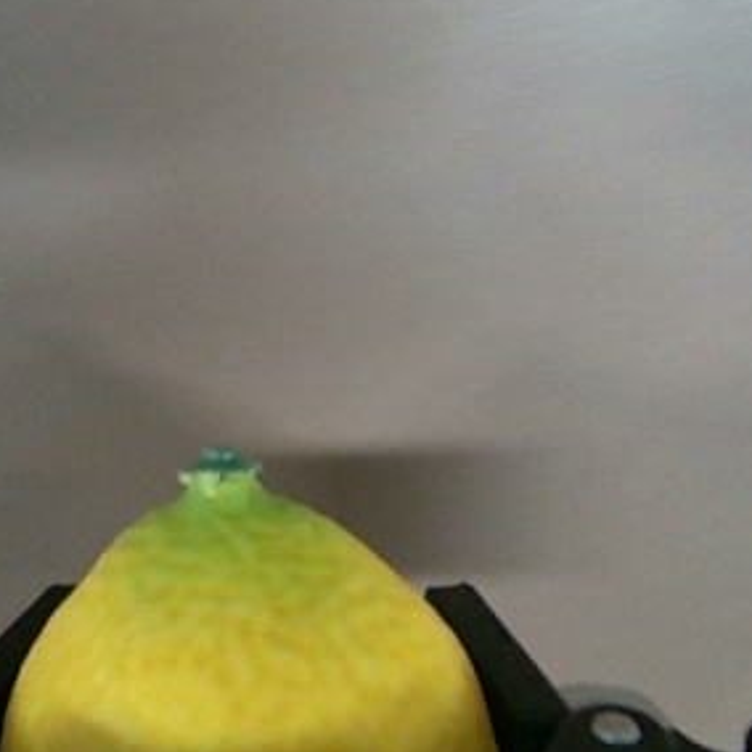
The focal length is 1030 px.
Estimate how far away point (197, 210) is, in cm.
18.3
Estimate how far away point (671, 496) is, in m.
0.197
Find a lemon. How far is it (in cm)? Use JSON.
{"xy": [247, 700], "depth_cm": 10.4}
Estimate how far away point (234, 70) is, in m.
0.177
